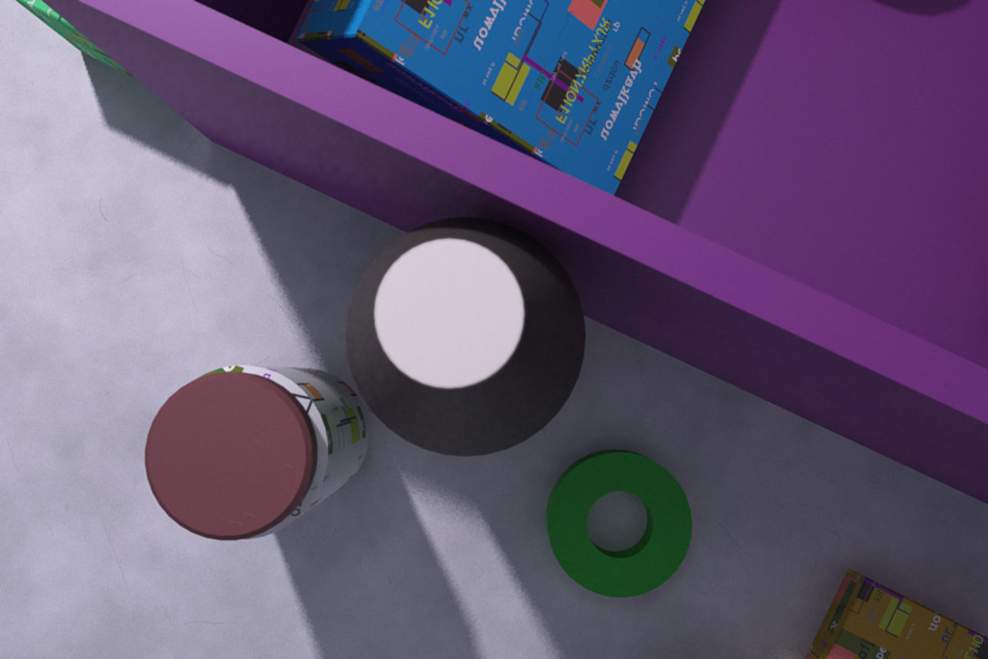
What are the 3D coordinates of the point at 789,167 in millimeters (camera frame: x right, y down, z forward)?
(149, -82, 502)

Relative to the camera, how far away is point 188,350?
50.1 centimetres

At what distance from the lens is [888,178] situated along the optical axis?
502mm

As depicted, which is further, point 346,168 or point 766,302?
point 346,168

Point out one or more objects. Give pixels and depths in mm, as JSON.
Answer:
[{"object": "jar", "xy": [253, 448], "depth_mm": 351}]

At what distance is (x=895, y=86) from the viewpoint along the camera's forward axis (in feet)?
1.653

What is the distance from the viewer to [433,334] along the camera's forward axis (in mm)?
200

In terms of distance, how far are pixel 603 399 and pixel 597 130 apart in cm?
13.7

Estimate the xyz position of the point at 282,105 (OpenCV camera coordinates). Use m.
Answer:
(-0.064, -0.068, 0.301)

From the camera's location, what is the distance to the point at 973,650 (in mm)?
469

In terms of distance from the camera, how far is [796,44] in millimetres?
505

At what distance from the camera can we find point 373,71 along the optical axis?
1.347 ft

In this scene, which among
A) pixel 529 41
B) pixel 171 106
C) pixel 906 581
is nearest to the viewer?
pixel 529 41

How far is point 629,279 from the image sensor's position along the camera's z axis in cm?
32.2

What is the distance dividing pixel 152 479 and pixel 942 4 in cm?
43.9

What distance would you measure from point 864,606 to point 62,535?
392 mm

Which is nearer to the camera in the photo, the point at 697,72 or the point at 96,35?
the point at 96,35

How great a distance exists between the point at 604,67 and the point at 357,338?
198mm
